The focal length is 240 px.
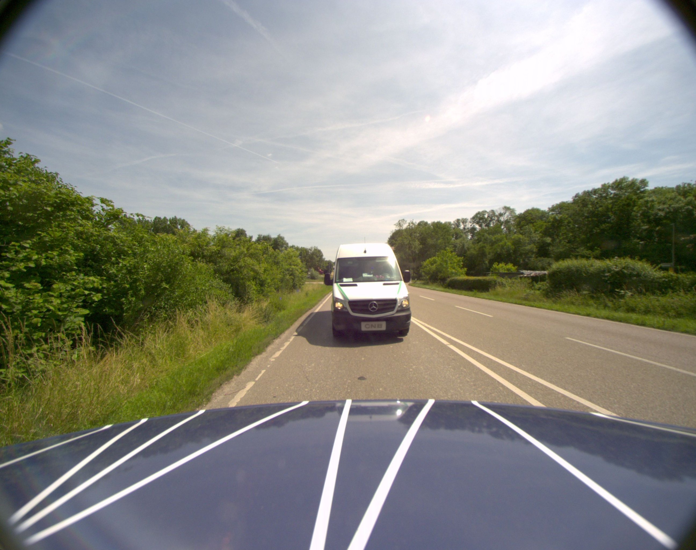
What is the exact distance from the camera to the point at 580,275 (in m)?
12.6

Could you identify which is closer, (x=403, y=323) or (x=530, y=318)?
(x=403, y=323)

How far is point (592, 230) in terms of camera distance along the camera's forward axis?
4680 centimetres

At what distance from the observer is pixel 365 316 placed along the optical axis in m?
5.66

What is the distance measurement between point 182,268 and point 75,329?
1.85 m

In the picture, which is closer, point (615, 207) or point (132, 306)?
point (132, 306)

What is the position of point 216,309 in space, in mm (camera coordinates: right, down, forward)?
(-4745, 1123, 8739)

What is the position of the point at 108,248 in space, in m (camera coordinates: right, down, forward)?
(-4.96, -0.61, 5.03)

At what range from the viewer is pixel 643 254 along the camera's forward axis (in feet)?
125

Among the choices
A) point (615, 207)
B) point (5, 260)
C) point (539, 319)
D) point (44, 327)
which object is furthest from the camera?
point (615, 207)

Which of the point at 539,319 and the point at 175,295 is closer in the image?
the point at 175,295

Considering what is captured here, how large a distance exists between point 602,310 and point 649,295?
1631 millimetres

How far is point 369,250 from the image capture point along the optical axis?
25.6 ft

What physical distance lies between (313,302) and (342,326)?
8493mm

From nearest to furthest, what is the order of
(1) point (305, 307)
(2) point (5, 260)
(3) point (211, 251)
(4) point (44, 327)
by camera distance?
(4) point (44, 327) < (2) point (5, 260) < (3) point (211, 251) < (1) point (305, 307)

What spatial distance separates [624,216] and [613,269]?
47.9 metres

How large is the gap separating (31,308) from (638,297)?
18065 mm

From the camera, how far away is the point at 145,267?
5598 millimetres

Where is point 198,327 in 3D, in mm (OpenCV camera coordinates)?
(-4568, 1500, 7396)

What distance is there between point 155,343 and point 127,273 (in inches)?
75.7

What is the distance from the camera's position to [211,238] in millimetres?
11296

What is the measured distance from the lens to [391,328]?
19.2ft

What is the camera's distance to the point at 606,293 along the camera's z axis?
11103 millimetres
